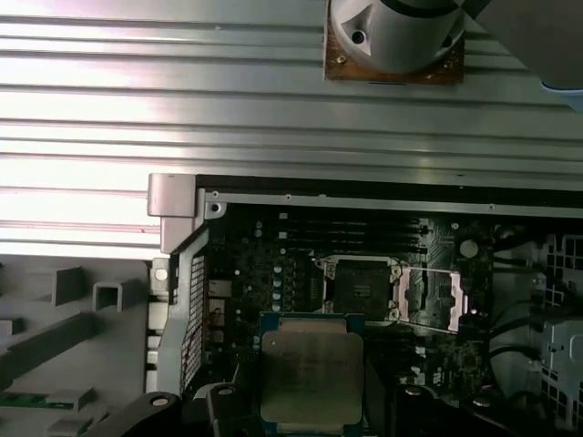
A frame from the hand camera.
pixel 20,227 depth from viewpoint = 16.6in
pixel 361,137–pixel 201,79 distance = 7.8in
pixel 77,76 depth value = 16.6in
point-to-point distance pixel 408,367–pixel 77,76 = 19.8in
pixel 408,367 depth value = 15.3in
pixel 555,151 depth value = 16.4in
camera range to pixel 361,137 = 16.4in
